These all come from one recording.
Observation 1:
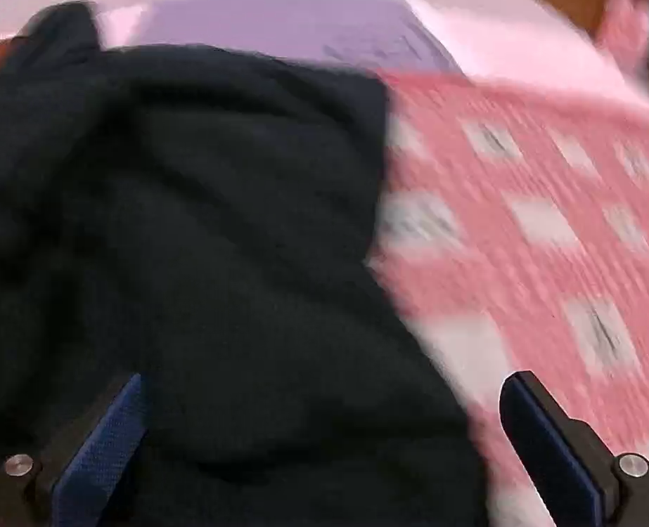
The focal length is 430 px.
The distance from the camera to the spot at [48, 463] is six centimetres.
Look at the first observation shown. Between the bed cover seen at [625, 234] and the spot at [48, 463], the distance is thirty-two centimetres.
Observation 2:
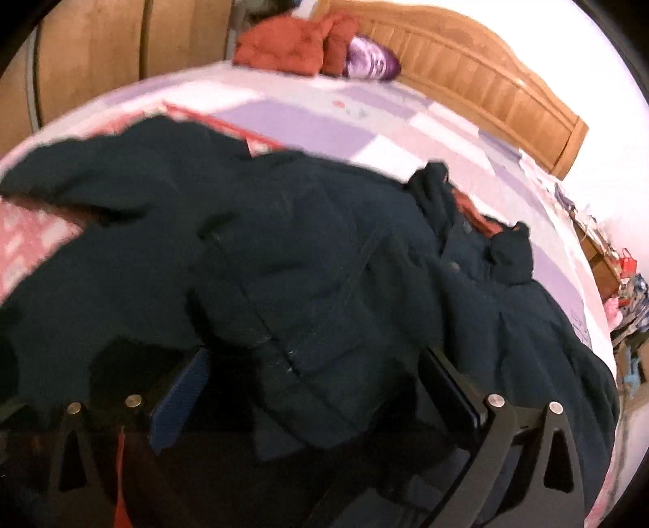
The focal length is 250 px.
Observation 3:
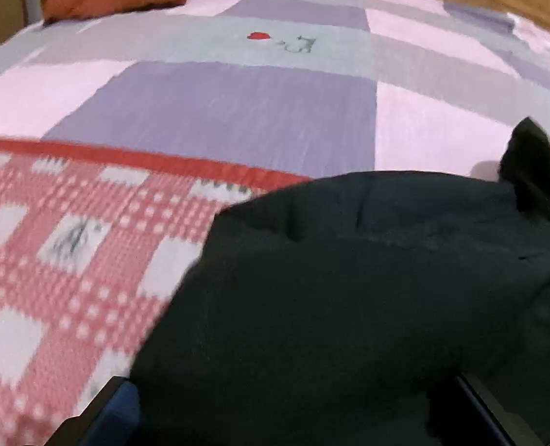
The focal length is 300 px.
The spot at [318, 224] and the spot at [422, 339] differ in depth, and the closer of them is the spot at [422, 339].
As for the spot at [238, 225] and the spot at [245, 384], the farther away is the spot at [238, 225].
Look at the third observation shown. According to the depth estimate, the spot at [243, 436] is eight centimetres from the camera.
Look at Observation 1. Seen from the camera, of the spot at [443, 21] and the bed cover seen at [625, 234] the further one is the spot at [443, 21].
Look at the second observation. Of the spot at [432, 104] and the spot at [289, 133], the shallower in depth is the spot at [289, 133].
